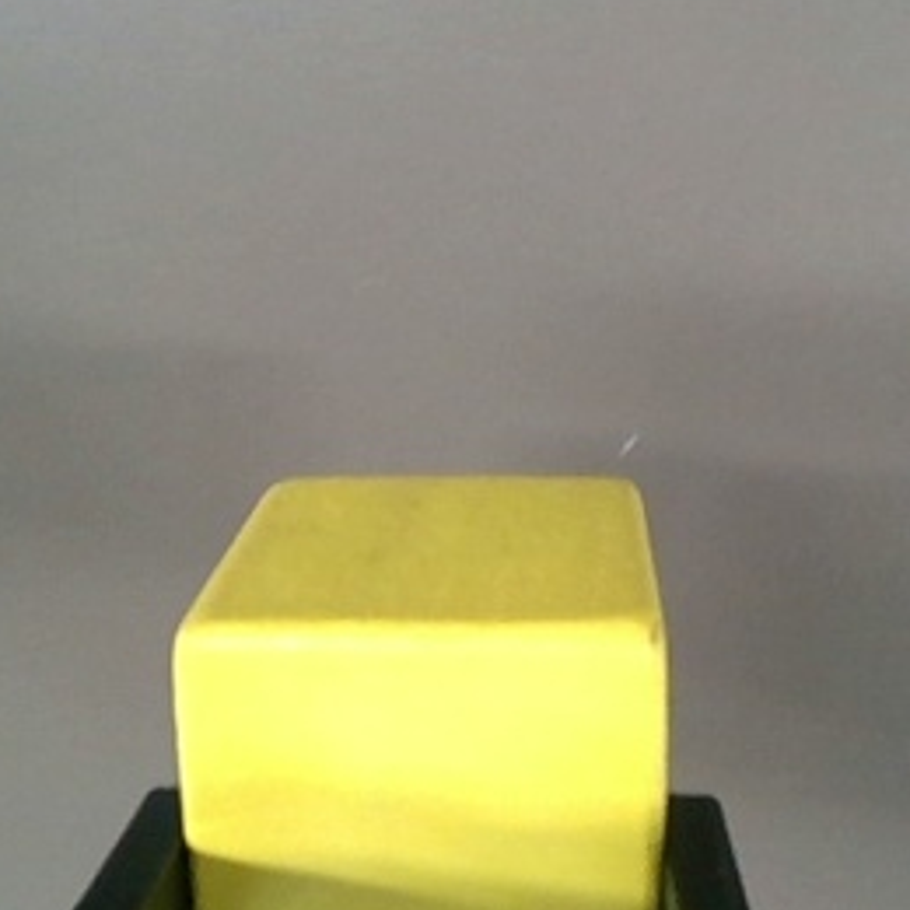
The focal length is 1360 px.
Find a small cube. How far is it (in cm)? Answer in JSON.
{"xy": [421, 740], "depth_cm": 13.8}
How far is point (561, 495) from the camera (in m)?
0.182
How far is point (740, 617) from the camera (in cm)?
31.4
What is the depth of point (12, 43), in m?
0.291
